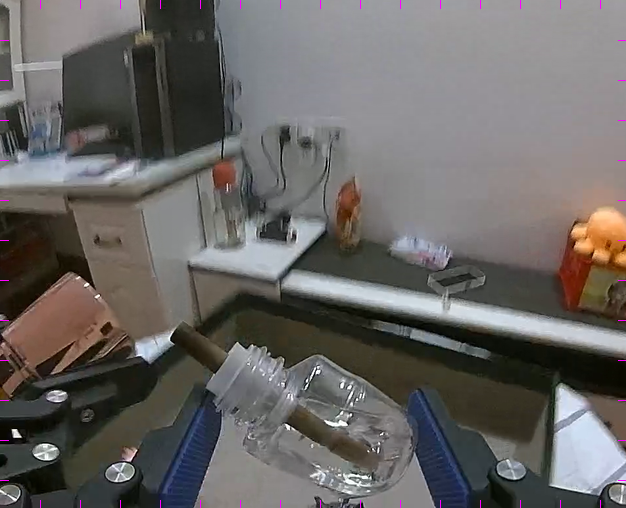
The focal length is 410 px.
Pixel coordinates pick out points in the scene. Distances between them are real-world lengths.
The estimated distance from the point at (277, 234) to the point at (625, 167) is 1096 millimeters.
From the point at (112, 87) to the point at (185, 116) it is 453 millimeters.
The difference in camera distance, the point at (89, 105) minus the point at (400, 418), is 1255 millimeters.
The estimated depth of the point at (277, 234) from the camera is 1246 millimeters.
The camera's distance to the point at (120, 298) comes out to 1131 millimeters.
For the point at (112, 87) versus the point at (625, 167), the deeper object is the point at (112, 87).
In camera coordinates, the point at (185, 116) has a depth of 1116 millimeters.
